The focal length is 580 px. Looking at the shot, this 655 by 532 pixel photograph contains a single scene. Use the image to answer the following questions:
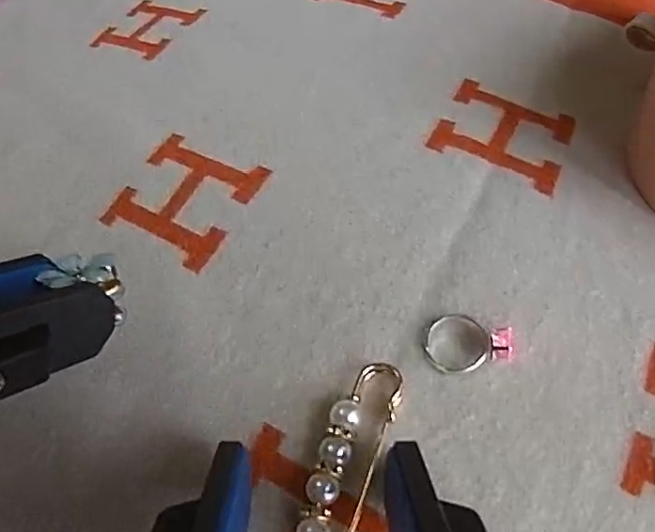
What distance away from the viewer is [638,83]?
20.6 cm

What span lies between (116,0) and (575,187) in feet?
0.815

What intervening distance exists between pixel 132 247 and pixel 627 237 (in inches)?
6.06

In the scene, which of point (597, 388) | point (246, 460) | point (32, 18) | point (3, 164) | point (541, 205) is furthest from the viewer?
point (32, 18)

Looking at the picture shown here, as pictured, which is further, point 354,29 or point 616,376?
point 354,29

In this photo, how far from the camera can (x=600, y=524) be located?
0.377 feet

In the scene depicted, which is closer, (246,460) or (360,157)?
(246,460)

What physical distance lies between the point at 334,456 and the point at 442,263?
6.4cm

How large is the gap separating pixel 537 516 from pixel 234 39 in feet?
0.707

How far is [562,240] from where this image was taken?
0.162 metres

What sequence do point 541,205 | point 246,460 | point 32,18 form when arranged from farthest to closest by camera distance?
1. point 32,18
2. point 541,205
3. point 246,460

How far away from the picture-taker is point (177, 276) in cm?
16.4

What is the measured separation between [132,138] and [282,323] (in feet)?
0.332

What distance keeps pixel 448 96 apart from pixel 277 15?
9.4 cm

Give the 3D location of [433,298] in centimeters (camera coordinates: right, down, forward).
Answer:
(2.9, 0.9, 15.4)

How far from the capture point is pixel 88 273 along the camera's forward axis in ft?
0.488

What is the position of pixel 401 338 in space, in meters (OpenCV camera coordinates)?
(0.019, 0.019, 0.148)

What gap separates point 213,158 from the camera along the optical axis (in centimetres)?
19.2

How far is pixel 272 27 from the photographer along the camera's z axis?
0.238 m

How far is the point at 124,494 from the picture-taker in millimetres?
128

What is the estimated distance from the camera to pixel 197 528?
8.6 cm

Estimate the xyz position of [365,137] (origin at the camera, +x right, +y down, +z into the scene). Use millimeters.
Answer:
(13, -44, 192)

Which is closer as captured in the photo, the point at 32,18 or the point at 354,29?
the point at 354,29
